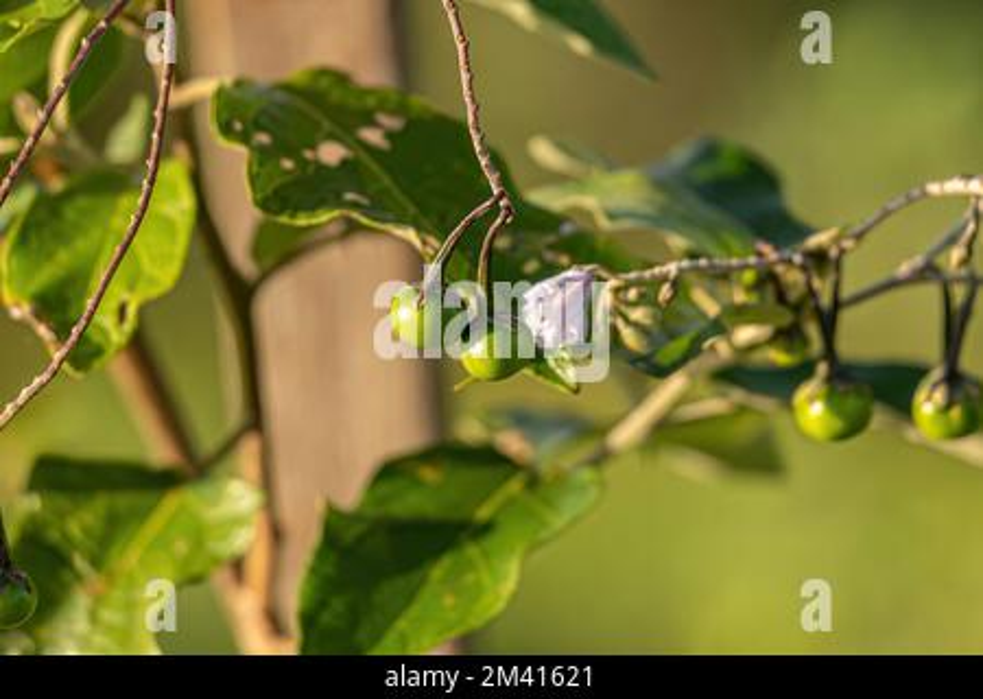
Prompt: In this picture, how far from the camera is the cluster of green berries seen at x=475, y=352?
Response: approx. 32.9 centimeters

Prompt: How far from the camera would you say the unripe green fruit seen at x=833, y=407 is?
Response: approx. 38.0 centimeters

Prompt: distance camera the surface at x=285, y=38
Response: approx. 48.1 centimeters

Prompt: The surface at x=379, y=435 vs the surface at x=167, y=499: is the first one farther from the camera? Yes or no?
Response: yes

